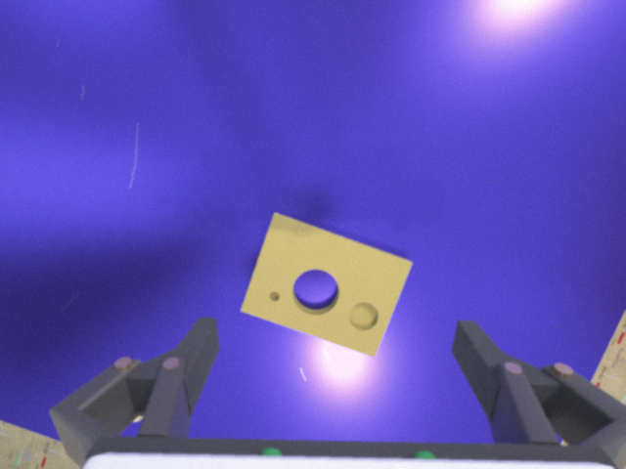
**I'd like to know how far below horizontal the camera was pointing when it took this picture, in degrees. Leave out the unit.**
84

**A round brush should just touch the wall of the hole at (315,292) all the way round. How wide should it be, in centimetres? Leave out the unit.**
2.9

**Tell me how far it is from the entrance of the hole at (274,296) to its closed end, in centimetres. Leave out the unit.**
0.3

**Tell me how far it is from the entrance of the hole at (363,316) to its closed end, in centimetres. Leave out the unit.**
0.4

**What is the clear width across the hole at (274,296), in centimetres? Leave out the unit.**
0.6

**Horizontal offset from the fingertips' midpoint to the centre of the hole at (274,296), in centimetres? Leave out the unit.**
3.4

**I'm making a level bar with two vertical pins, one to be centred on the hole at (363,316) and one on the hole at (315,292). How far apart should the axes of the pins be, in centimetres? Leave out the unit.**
3.3

